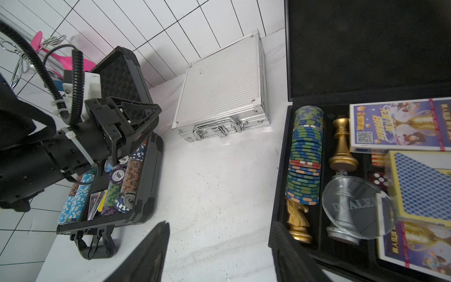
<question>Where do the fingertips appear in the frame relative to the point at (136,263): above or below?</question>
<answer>above</answer>
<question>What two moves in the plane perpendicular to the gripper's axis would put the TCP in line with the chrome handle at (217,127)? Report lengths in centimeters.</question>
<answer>0.7 cm left, 4.0 cm down</answer>
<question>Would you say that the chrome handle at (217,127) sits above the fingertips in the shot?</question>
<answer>yes</answer>
